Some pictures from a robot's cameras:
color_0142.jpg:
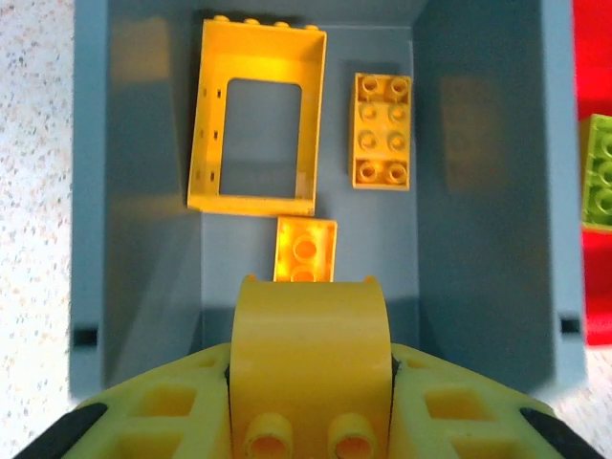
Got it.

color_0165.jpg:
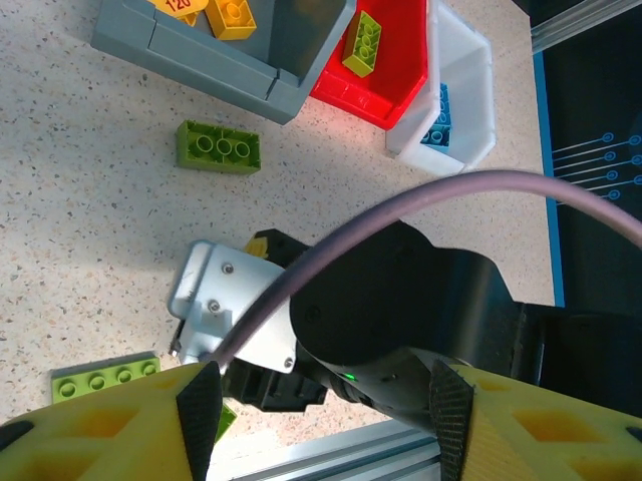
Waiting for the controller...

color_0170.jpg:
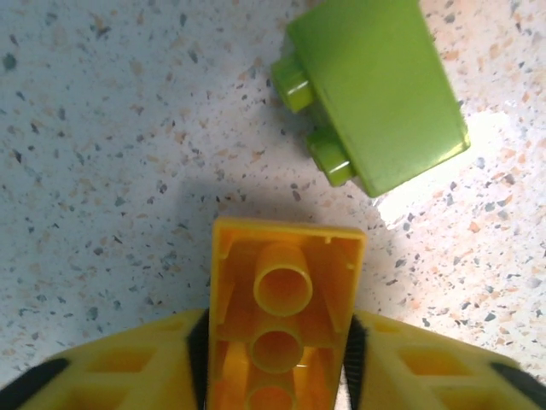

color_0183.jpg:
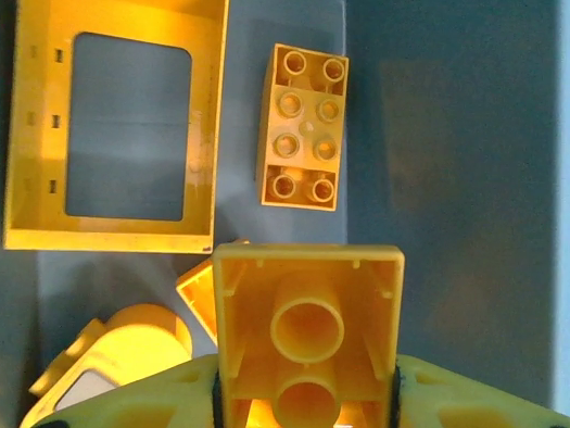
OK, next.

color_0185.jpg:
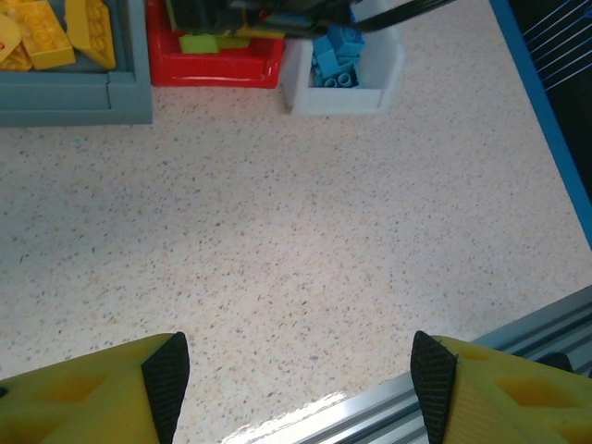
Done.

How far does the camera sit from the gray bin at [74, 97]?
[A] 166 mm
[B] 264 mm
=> [B]
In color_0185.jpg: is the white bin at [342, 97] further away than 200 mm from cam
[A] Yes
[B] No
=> [A]
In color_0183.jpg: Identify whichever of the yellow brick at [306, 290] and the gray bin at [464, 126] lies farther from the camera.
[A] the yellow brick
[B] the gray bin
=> [B]
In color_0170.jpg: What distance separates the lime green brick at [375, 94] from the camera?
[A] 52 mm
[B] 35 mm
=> [A]
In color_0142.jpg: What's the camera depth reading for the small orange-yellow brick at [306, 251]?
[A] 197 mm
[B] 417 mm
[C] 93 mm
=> [A]
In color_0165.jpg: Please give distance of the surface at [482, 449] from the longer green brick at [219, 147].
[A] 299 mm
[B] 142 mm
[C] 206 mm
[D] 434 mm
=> [A]
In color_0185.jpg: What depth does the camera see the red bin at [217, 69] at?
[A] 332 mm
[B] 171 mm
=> [A]
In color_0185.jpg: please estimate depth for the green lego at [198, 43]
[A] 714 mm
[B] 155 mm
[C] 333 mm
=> [C]
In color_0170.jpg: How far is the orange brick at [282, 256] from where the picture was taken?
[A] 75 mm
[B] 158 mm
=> [A]
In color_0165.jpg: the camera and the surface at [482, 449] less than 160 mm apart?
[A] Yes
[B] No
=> [A]
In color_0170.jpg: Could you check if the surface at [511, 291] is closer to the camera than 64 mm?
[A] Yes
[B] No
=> [B]
